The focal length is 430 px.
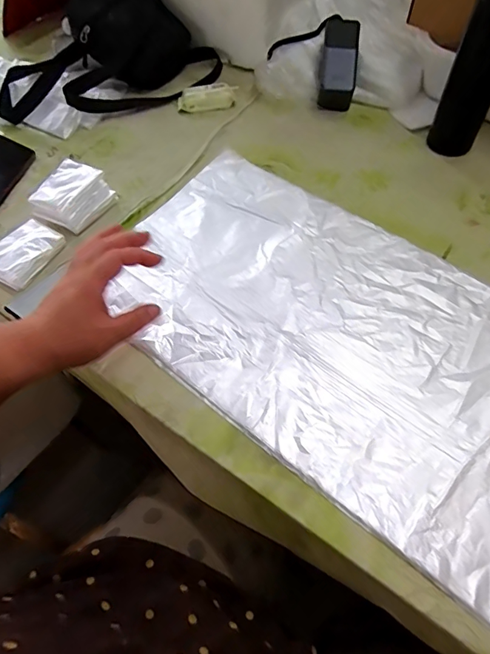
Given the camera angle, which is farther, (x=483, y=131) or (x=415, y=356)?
(x=483, y=131)

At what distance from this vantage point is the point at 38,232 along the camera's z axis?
55.4cm

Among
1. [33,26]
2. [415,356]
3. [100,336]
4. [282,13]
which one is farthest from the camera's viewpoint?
[33,26]

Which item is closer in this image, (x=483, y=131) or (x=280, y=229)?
(x=280, y=229)

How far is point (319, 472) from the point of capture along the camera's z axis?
385mm

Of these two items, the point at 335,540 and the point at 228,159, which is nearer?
the point at 335,540

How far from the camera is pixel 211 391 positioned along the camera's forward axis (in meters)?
0.435

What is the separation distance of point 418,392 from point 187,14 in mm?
764

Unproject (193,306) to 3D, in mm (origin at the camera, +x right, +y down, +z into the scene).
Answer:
(-60, -24, 490)

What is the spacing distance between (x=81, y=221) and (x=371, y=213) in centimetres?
38.4

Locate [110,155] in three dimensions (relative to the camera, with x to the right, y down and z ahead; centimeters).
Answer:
(-21.1, -27.0, 66.3)

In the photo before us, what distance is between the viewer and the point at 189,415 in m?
0.428

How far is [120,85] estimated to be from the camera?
74.3 cm

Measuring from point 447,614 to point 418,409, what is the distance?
16.0 cm

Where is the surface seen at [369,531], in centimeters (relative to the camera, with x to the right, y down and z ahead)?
(10.4, 17.0, 36.2)

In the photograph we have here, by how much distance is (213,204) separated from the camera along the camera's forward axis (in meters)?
0.576

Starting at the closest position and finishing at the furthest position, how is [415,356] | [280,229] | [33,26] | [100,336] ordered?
[100,336] → [415,356] → [280,229] → [33,26]

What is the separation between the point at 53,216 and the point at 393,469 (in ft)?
1.641

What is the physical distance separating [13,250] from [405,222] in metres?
0.503

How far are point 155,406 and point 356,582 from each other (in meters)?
0.250

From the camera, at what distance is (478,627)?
12.64 inches

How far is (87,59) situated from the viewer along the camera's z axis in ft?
2.412

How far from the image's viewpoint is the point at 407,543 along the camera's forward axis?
0.350 meters
